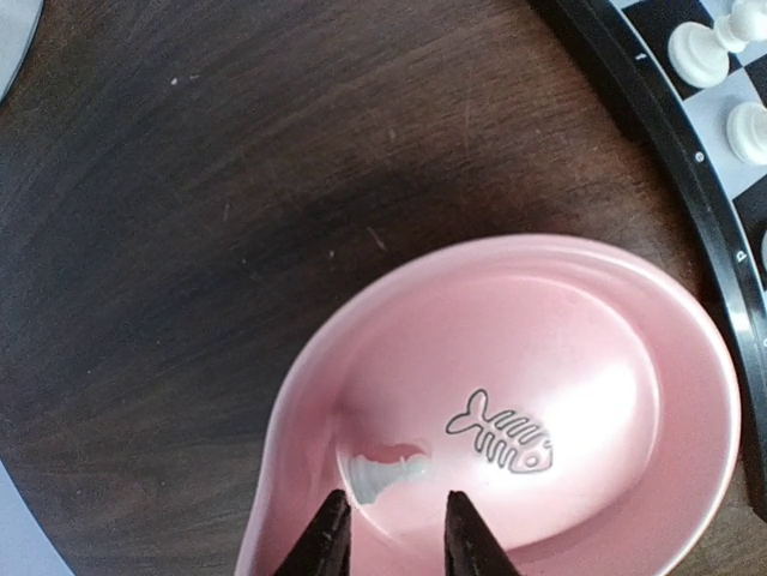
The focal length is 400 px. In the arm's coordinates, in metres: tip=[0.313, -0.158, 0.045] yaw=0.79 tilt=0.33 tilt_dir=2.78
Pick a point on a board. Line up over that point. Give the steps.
Board: pixel (616, 39)
Going straight down, the gripper lands at: (410, 458)
Gap right in the image ≈ 0.059 m
Gap up in the image ≈ 0.126 m
Image right, in the arm's axes = (cos(yaw), sin(yaw)) = (cos(0.79), sin(0.79)) = (0.704, 0.710)
Image up, in the arm's axes = (-sin(yaw), cos(yaw)) = (-0.710, 0.704)
Move = gap right × image right + gap up × image up = 0.059 × (0.704, 0.710) + 0.126 × (-0.710, 0.704) = (-0.048, 0.131) m
New position = tip + move = (0.313, -0.158) + (-0.048, 0.131) = (0.265, -0.027) m
Distance to move = √((-0.048)² + 0.131²) = 0.140 m
Lined up before moving (within 0.02 m)? 0.140 ≥ 0.02, so no
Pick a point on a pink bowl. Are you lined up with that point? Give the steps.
Pink bowl: pixel (542, 377)
Going straight down, the gripper lands at: (410, 458)
Gap right in the image ≈ 0.038 m
Gap up in the image ≈ 0.029 m
Image right, in the arm's axes = (cos(yaw), sin(yaw)) = (cos(0.79), sin(0.79)) = (0.704, 0.710)
Image up, in the arm's axes = (-sin(yaw), cos(yaw)) = (-0.710, 0.704)
Move = gap right × image right + gap up × image up = 0.038 × (0.704, 0.710) + 0.029 × (-0.710, 0.704) = (0.006, 0.047) m
New position = tip + move = (0.313, -0.158) + (0.006, 0.047) = (0.319, -0.111) m
Distance to move = √(0.006² + 0.047²) = 0.047 m
Lined up (within 0.02 m)? 0.047 ≥ 0.02, so no
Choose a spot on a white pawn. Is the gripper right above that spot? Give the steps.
White pawn: pixel (699, 48)
Going straight down, the gripper lands at: (410, 458)
Gap right in the image ≈ 0.081 m
Gap up in the image ≈ 0.123 m
Image right, in the arm's axes = (cos(yaw), sin(yaw)) = (cos(0.79), sin(0.79)) = (0.704, 0.710)
Image up, in the arm's axes = (-sin(yaw), cos(yaw)) = (-0.710, 0.704)
Move = gap right × image right + gap up × image up = 0.081 × (0.704, 0.710) + 0.123 × (-0.710, 0.704) = (-0.030, 0.144) m
New position = tip + move = (0.313, -0.158) + (-0.030, 0.144) = (0.283, -0.014) m
Distance to move = √((-0.030)² + 0.144²) = 0.147 m
Lined up (within 0.02 m)? 0.147 ≥ 0.02, so no
